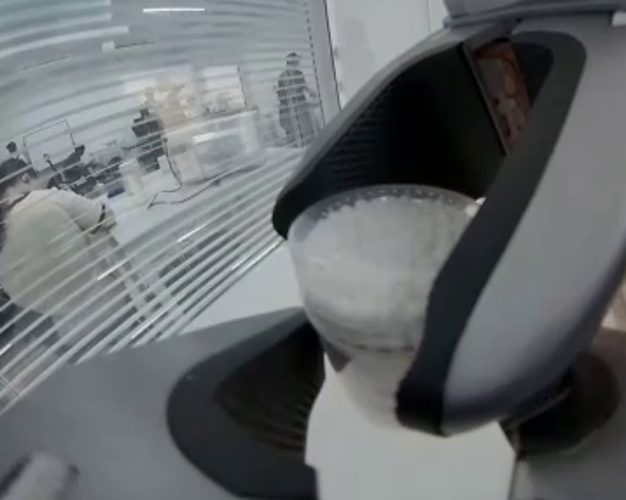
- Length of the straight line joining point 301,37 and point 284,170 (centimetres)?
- 33.5 cm
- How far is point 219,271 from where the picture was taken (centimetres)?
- 54.4 cm
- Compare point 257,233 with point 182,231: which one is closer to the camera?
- point 182,231
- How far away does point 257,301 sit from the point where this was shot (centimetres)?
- 50.1 cm
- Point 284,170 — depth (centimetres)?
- 61.6 cm
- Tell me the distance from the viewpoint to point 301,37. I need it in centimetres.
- 52.0 cm
